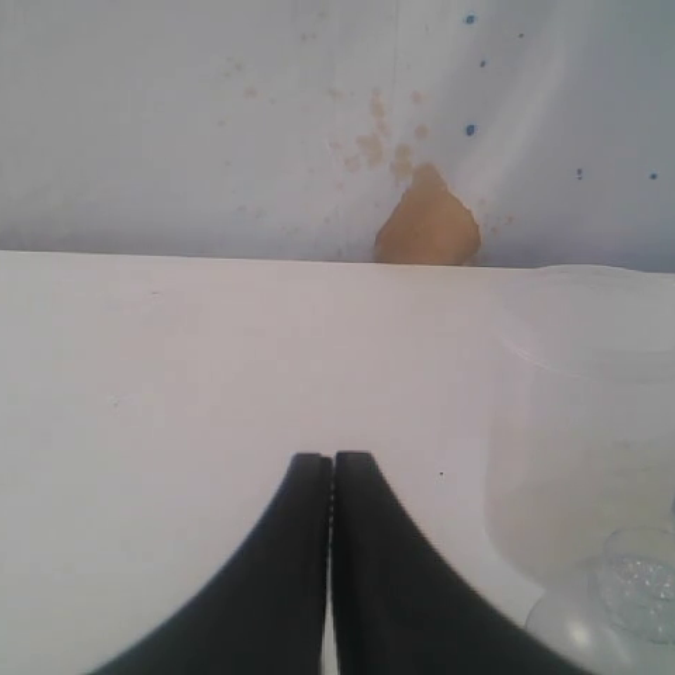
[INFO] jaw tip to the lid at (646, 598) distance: 0.217m.
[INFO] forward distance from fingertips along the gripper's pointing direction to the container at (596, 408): 0.159m.
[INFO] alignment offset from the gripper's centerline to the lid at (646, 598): Right 0.127m, down 0.132m.
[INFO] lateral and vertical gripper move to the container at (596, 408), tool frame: Right 0.115m, down 0.072m.
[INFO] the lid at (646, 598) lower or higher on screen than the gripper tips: Lower.
